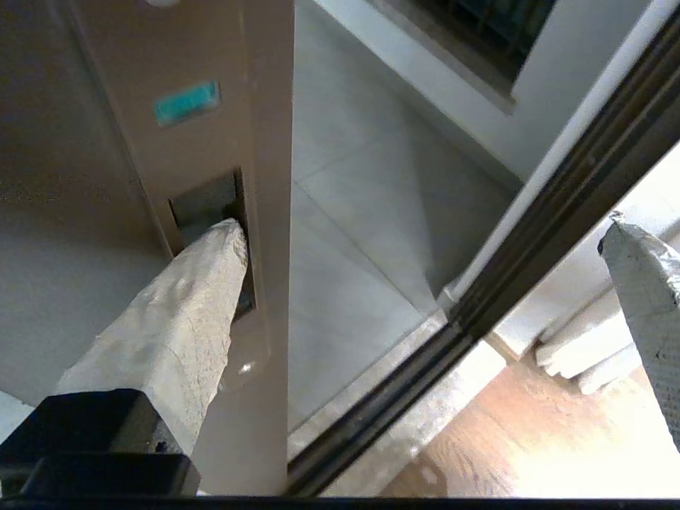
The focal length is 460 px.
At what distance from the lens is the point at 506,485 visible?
1053 mm

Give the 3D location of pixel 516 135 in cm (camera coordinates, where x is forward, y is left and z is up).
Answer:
(141.7, -55.9, 38.1)

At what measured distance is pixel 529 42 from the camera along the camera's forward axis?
1.346m

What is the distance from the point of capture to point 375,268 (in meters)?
1.339

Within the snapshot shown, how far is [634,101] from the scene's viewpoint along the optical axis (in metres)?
0.603

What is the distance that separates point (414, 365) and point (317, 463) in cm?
33.8

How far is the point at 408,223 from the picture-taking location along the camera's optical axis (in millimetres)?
1427

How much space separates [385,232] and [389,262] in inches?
4.02

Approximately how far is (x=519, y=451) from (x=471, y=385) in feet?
0.638

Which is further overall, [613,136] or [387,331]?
[387,331]

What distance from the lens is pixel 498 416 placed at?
1.133 m

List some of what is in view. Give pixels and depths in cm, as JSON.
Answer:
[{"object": "floor track", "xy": [385, 404], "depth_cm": 113.0}]

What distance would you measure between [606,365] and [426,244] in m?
0.596

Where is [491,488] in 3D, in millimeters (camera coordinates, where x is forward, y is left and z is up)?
(1045, -356, -550)

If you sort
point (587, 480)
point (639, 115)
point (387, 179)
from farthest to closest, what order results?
point (387, 179) > point (587, 480) > point (639, 115)

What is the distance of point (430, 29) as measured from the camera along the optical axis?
1.451 meters

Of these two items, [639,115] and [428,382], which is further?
[428,382]

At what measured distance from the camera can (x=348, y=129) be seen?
1.581m
